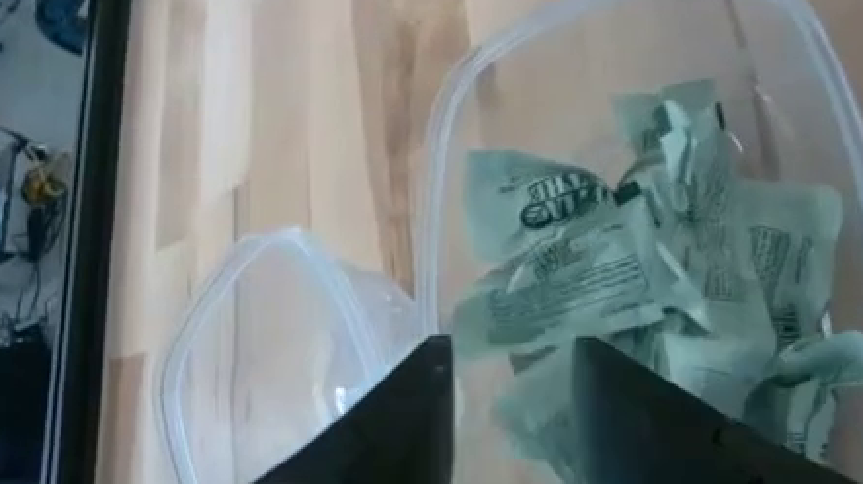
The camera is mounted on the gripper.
Q: Based on the hand-eye camera, up or down to aim at the container near (692, 16)?
(A) up
(B) down
A: (A)
Q: I need to line up with the container near (692, 16). How far sideways?
(A) right 5.6 cm
(B) left 5.6 cm
A: (A)
Q: Estimate how much forward motion is left before the fingertips draw level with the container near (692, 16).
(A) 9.3 cm
(B) 6.2 cm
A: (A)
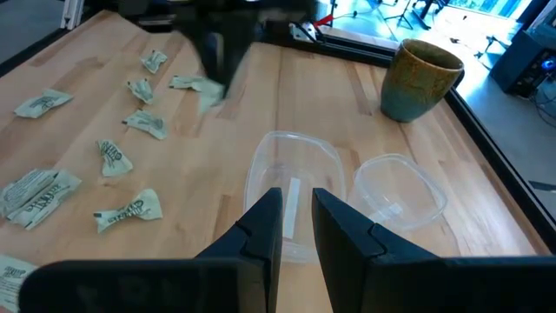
Q: I need to line up with the pale green packet near (33, 108). How far sideways?
(A) left 30.5 cm
(B) right 30.5 cm
A: (A)
Q: Estimate how much forward motion is left before the fingertips draw level with the pale green packet near (33, 108).
(A) 6.2 cm
(B) 3.2 cm
(C) 12.2 cm
(D) 24.0 cm
A: (D)
